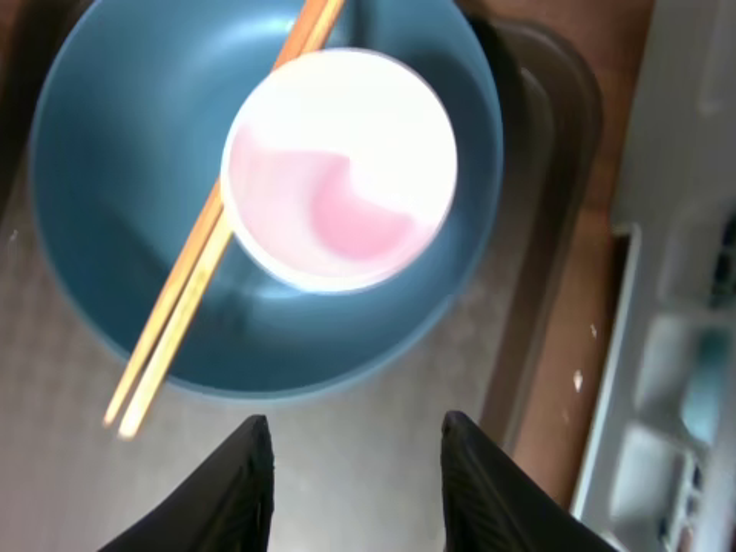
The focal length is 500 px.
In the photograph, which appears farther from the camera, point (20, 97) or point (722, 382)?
point (20, 97)

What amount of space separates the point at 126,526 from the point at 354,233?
205 millimetres

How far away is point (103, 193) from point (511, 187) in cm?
19.8

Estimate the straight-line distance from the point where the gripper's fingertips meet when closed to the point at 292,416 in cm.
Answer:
15.5

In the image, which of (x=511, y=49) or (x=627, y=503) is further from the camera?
(x=511, y=49)

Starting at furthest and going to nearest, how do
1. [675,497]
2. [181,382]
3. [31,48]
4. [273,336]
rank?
[31,48] > [273,336] > [181,382] > [675,497]

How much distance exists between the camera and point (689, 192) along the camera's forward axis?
17.4 centimetres

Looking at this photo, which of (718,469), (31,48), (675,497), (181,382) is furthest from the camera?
(31,48)

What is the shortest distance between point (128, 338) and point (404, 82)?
15.2cm

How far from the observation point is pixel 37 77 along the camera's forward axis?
0.856 feet

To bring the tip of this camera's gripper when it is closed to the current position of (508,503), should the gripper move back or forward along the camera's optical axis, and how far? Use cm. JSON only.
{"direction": "back", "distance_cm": 3.3}

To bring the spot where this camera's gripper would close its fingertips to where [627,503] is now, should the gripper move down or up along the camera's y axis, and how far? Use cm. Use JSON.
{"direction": "down", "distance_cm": 4.4}

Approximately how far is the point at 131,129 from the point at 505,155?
18.7 centimetres

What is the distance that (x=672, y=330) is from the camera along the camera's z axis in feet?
0.569

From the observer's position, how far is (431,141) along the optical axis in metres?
0.158

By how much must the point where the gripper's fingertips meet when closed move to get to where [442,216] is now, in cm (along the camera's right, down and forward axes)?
(2.7, -5.3, 6.0)

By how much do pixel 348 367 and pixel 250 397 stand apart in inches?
1.61

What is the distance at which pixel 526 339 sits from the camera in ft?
0.757

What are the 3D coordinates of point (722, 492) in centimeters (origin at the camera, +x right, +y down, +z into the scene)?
(9.3, 5.7, 13.4)

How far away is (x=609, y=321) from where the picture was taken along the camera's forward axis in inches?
9.15

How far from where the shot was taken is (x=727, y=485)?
0.439 feet

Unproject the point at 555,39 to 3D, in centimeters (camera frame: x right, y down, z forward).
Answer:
(8.9, -11.3, 23.8)

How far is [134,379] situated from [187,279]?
0.045 meters

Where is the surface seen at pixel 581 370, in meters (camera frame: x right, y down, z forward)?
(0.098, 0.043, 0.233)

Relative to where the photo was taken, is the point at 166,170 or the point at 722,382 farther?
the point at 166,170

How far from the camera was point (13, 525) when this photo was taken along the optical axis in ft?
0.828

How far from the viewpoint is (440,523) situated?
23.4 centimetres
